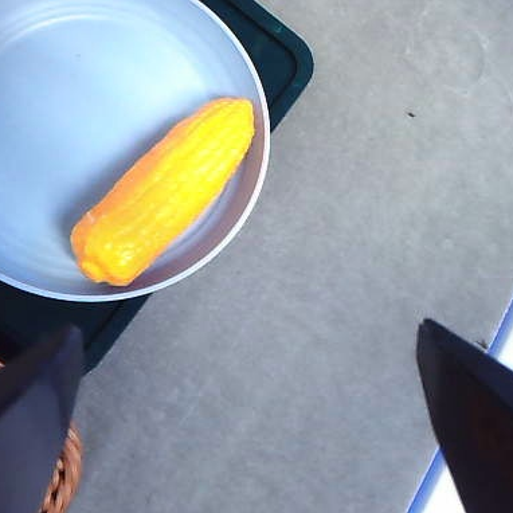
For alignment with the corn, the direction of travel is left.
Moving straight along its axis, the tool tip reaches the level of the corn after 212 mm.
